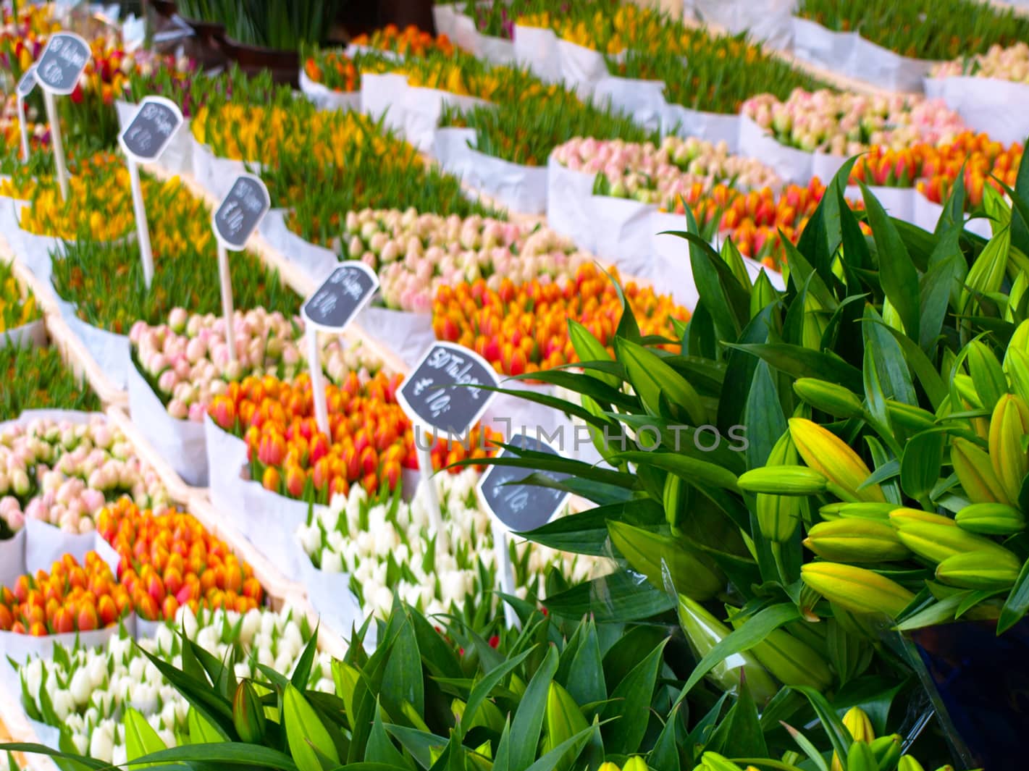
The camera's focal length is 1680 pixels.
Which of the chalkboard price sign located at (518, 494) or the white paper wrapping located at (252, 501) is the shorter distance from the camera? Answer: The chalkboard price sign
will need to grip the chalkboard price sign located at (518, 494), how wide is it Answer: 12 cm
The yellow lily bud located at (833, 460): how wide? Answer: 3 cm
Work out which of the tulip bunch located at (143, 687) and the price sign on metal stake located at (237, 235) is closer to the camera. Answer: The tulip bunch
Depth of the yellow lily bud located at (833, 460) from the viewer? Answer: 146 cm
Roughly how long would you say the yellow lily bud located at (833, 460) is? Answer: 11 cm
